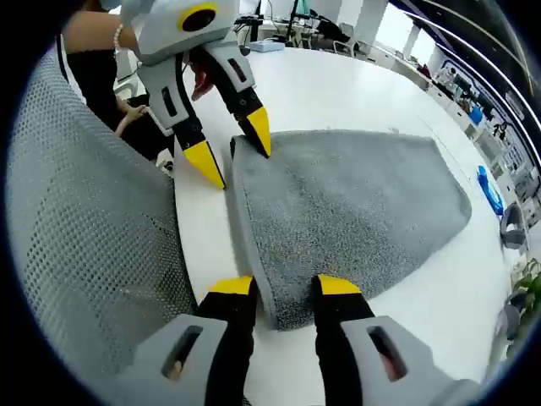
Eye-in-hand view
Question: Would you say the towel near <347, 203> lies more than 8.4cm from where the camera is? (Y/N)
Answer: Y

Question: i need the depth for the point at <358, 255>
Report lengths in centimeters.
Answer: 12.7

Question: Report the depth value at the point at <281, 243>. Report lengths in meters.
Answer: 0.125

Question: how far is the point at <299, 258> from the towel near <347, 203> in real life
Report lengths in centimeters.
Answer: 6.5

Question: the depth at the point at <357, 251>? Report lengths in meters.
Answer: 0.128

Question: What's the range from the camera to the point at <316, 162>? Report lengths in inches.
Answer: 6.7

